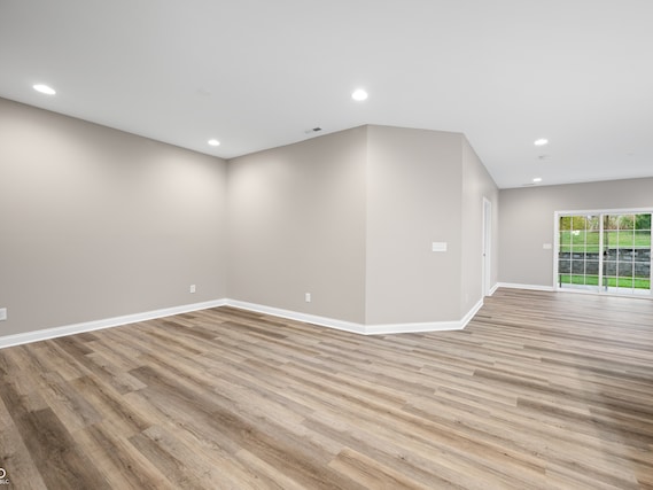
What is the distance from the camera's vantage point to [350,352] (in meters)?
3.08

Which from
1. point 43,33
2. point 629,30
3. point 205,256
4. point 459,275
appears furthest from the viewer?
point 205,256

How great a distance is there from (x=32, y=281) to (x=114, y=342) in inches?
46.0

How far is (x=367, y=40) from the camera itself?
210 cm

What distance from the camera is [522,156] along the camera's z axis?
4746 mm

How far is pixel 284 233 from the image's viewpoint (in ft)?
14.9

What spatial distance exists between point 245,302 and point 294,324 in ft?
4.50

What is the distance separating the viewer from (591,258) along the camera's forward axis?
6.47 meters

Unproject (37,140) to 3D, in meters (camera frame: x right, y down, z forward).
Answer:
(-3.35, -1.22, 3.49)

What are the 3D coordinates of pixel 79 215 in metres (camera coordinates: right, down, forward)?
(-3.13, -0.38, 3.80)

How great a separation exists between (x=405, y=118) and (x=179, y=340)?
3.82 meters

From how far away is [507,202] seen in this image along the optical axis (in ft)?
24.4

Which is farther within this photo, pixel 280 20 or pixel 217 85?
pixel 217 85

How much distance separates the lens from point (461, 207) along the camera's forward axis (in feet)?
12.5

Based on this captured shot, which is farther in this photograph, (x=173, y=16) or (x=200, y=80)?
(x=200, y=80)

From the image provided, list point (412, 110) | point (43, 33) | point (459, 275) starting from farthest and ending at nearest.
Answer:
point (459, 275), point (412, 110), point (43, 33)

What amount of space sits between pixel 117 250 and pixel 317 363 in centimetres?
327

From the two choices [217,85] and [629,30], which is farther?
[217,85]

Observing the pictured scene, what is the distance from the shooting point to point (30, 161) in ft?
11.3

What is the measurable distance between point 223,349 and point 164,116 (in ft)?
9.52

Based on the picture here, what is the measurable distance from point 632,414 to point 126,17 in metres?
4.47

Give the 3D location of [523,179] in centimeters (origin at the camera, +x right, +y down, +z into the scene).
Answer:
(466, -154, 643)

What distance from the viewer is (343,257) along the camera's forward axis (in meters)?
3.87
